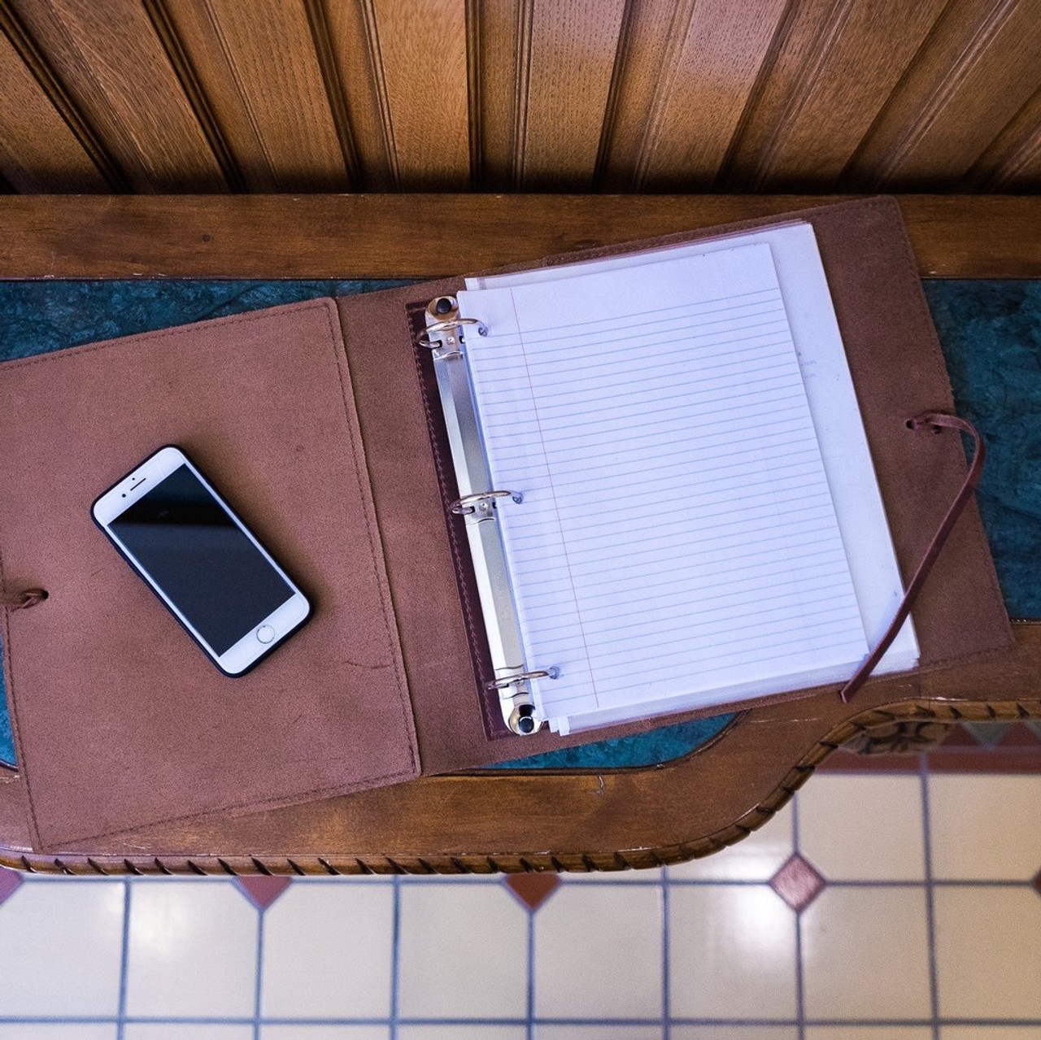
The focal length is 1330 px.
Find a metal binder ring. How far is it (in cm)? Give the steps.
Location: (523, 676)
Opposite edges: (485, 685), (559, 669)
Apparent span = sqrt((559 - 485)**2 + (685 - 669)**2) = 76 px
True span ~ 4.4 cm
Depth = focal length * true span / apparent span = 1330 * 4.4 / 76 = 77.0 cm
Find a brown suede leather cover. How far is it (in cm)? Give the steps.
Location: (442, 541)
Opposite edges: (389, 546), (951, 406)
Apparent span = sqrt((951 - 389)**2 + (546 - 406)**2) = 579 px
True span ~ 35.8 cm
Depth = focal length * true span / apparent span = 1330 * 35.8 / 579 = 82.2 cm
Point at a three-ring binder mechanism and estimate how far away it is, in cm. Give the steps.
Location: (481, 515)
Opposite edges: (441, 296), (524, 733)
Apparent span = sqrt((524 - 441)**2 + (733 - 296)**2) = 445 px
True span ~ 26.9 cm
Depth = focal length * true span / apparent span = 1330 * 26.9 / 445 = 80.4 cm
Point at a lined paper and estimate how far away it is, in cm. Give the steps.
Location: (664, 485)
Opposite edges: (605, 273), (717, 702)
Apparent span = sqrt((717 - 605)**2 + (702 - 273)**2) = 443 px
True span ~ 26.9 cm
Depth = focal length * true span / apparent span = 1330 * 26.9 / 443 = 80.8 cm
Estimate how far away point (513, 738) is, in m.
0.801
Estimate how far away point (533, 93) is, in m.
0.825
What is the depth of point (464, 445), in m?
0.808
